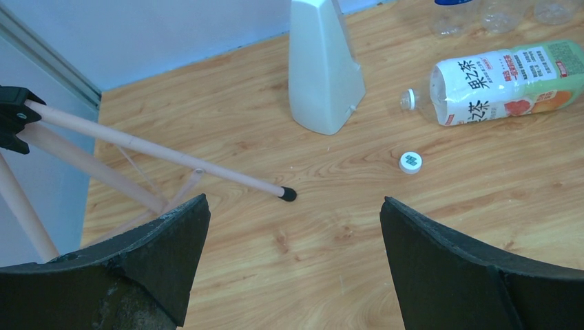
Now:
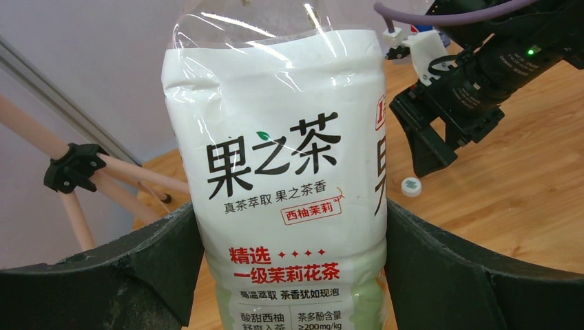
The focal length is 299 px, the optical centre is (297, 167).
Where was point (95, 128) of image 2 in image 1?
[37, 44]
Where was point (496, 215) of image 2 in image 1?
[495, 205]
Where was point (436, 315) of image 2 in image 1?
on the gripper
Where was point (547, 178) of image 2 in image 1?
[554, 171]
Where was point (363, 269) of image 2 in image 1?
out of view
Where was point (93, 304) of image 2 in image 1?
on the gripper
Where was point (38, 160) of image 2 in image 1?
out of view
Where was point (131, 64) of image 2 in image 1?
out of view
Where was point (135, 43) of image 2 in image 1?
out of view
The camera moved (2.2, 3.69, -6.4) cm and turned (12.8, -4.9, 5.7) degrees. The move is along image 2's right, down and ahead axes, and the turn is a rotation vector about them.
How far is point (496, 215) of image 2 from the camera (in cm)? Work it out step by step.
Match in image 1: (495, 205)
Lens distortion: small
Corrected for the turn = (495, 205) rotated by (-12.8, 4.9, -5.7) degrees = (552, 257)
Shift in x = 552 - 496 = 56 px
Pixels from centre = 552 - 297 = 255 px
Depth = (focal length * move right - pixels from centre * move ahead) / shift = (299 * 2.2 - 255 * (-6.4)) / 56 = (657.8 - (-1632)) / 56 = 2289.8 / 56 = 40.9 cm
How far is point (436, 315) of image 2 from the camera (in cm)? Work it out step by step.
Match in image 1: it moves with the camera, so can't triangulate
Depth by eye: about 8.7 cm
